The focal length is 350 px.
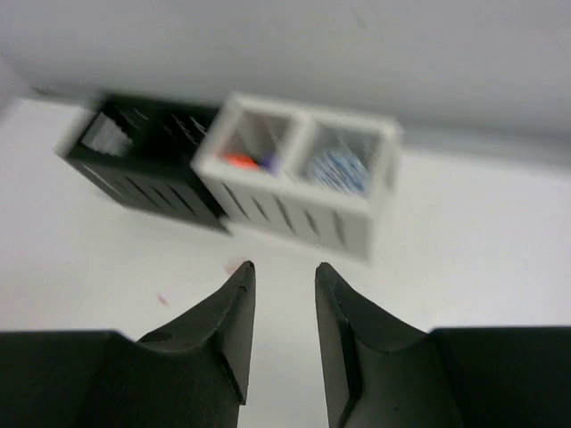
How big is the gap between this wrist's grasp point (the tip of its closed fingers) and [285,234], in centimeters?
29.3

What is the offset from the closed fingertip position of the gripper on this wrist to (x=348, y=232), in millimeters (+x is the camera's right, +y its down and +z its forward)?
(61, -7, 216)

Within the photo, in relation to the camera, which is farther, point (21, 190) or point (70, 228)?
point (21, 190)

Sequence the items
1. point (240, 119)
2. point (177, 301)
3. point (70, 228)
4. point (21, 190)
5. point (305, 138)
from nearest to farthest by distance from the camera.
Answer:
point (305, 138)
point (240, 119)
point (177, 301)
point (70, 228)
point (21, 190)

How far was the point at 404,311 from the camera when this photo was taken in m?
0.385

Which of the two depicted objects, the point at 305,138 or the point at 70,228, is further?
the point at 70,228

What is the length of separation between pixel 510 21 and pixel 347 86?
0.210m

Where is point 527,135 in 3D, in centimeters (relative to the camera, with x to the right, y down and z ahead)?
(32.5, -11.5, 47.9)

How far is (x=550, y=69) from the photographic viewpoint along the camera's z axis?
15.71 inches

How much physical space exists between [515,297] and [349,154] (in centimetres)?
23.4

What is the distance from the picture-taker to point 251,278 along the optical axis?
0.131 m

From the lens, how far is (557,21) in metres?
0.357

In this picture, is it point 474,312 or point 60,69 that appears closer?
point 474,312

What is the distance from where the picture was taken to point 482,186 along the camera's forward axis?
0.437 m

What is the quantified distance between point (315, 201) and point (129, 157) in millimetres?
217

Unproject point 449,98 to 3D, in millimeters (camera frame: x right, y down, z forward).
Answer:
(215, -164, 477)

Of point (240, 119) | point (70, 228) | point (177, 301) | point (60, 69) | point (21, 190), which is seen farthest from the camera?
point (60, 69)

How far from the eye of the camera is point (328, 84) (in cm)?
52.5

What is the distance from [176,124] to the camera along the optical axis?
0.436 metres

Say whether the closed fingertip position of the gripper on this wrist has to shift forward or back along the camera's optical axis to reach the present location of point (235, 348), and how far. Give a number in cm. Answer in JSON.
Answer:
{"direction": "back", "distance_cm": 5.6}

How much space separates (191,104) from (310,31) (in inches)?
7.41

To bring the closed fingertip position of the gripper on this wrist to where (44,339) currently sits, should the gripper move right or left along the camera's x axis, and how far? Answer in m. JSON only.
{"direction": "left", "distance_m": 0.021}

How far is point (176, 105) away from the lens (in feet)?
1.350

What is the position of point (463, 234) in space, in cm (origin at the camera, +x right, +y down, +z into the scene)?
(20.3, 2.0, 41.3)

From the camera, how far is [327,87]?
20.87 inches

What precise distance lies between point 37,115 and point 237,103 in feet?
1.670

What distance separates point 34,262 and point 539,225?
673 mm
